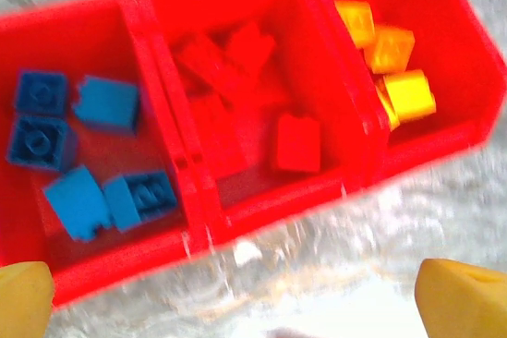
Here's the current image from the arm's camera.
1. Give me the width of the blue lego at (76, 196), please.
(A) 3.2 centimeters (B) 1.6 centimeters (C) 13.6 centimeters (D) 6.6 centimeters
A
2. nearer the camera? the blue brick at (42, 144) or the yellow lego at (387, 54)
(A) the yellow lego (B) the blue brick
B
